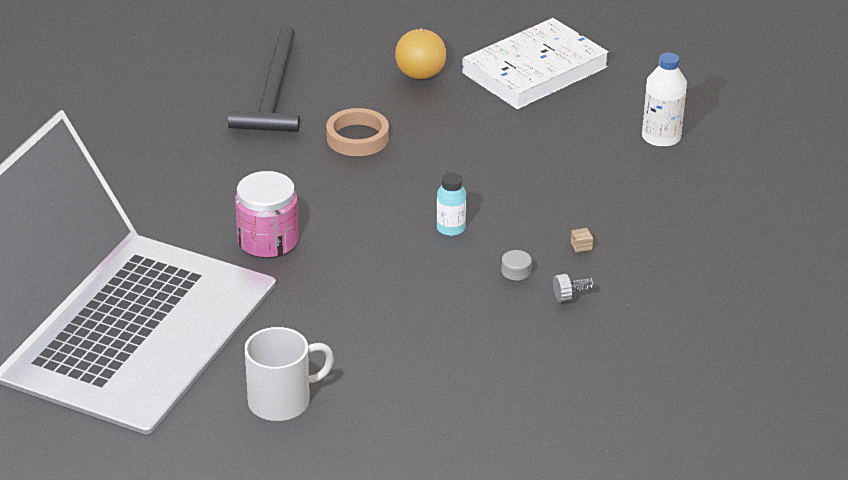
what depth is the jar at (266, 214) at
2.82 m.
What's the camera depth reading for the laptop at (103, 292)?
It's roughly 2.79 m from the lens.
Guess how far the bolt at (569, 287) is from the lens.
Somewhere near 2.78 m.
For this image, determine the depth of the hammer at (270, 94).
Close to 3.16 m.
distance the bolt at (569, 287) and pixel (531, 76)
I'd say 0.54 m.
